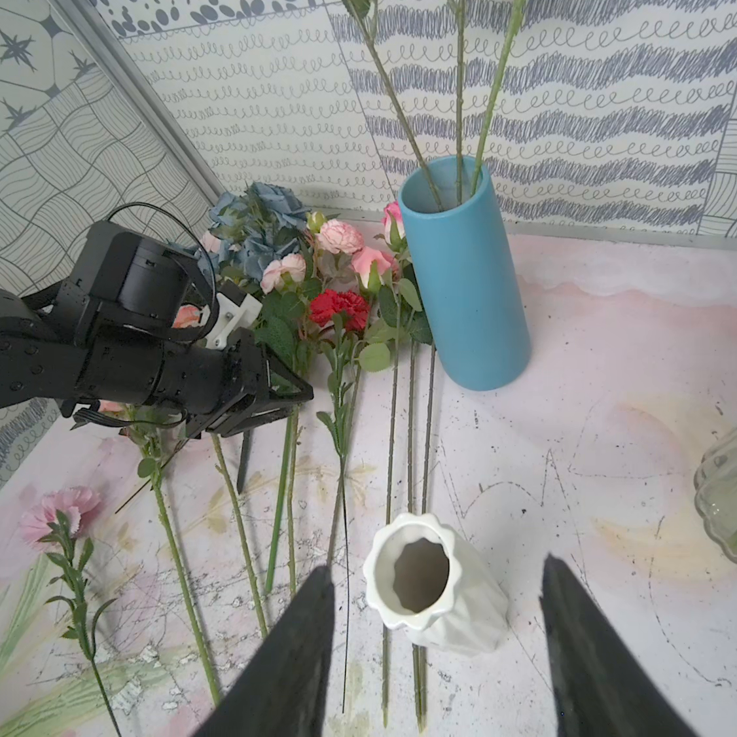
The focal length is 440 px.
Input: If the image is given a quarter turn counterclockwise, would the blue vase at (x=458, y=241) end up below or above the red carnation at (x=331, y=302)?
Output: above
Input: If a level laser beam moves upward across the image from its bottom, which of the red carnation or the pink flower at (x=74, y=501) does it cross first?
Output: the pink flower
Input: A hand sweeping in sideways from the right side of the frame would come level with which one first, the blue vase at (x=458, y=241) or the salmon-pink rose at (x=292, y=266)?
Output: the blue vase
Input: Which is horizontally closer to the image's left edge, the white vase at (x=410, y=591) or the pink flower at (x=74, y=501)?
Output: the pink flower
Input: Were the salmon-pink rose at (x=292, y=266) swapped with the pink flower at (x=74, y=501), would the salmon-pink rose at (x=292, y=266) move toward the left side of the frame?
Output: yes
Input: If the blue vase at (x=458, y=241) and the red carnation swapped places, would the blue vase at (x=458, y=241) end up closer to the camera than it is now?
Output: no
